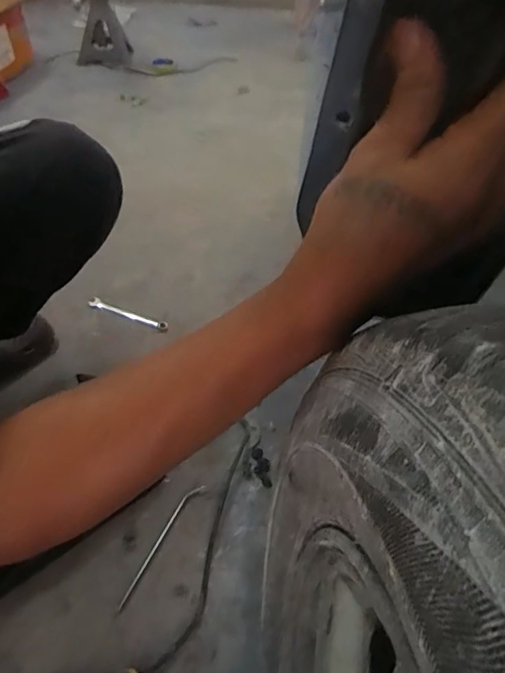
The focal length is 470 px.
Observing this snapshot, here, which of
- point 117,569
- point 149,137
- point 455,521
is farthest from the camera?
point 149,137

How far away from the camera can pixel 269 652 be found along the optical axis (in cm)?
41.2

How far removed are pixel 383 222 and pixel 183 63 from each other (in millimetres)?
1682

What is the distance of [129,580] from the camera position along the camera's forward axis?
22.12 inches

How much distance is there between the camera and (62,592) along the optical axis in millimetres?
553

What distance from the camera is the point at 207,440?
0.279 metres

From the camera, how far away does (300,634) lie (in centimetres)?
35.9

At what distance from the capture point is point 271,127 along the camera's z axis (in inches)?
53.27

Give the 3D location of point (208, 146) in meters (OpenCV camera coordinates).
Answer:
(-0.121, -0.515, 1.255)

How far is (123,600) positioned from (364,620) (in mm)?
389

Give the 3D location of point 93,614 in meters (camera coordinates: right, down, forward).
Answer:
(-0.183, 0.319, 0.526)

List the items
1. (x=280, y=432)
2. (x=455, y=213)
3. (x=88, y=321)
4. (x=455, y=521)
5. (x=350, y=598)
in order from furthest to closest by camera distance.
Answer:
1. (x=88, y=321)
2. (x=280, y=432)
3. (x=350, y=598)
4. (x=455, y=213)
5. (x=455, y=521)

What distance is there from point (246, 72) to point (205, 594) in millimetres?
1493

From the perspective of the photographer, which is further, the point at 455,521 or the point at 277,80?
the point at 277,80

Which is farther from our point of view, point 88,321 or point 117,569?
point 88,321

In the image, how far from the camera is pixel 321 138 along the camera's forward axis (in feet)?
0.905

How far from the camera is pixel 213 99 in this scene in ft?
4.642

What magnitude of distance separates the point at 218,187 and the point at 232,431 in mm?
663

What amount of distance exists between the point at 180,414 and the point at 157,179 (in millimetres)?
959

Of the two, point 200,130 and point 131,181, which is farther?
point 200,130

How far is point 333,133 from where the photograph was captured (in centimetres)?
27.3

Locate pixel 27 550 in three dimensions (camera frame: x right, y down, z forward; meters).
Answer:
(-0.132, 0.125, 0.266)

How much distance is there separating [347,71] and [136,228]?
80.7 centimetres
